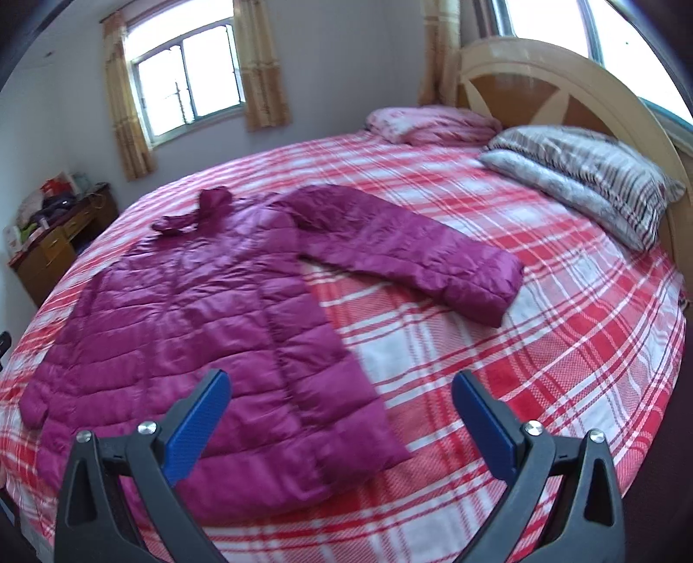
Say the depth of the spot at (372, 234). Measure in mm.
343 mm
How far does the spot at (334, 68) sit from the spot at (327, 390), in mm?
2368 mm
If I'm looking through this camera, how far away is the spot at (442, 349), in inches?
8.4 in
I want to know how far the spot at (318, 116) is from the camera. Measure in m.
1.832 m
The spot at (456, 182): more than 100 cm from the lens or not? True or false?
false
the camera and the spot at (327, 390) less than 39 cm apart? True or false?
true
